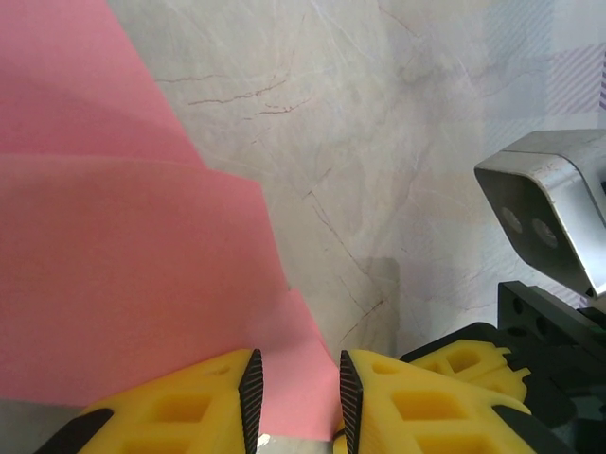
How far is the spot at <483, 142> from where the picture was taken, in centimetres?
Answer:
19.7 cm.
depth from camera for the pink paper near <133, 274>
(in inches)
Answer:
It's roughly 2.9 in from the lens.
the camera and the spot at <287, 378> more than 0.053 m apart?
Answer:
yep
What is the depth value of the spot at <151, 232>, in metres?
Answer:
The camera is 0.075 m from the spot at <151, 232>.
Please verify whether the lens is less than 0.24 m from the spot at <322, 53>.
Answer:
yep
